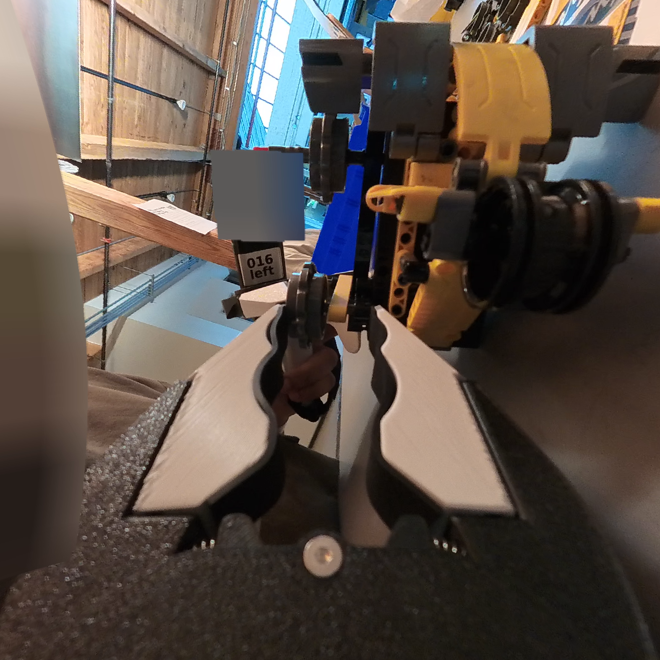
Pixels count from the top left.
The z-distance from the camera to the surface at (104, 57) is 11 ft.
For the surface at (539, 484) versus the surface at (49, 31), closer to the camera is the surface at (539, 484).
The segment joining the surface at (539, 484) and the surface at (57, 6) has a length of 10 ft.
Measured from the camera, the farther of the surface at (164, 280) and the surface at (57, 6) is the surface at (164, 280).
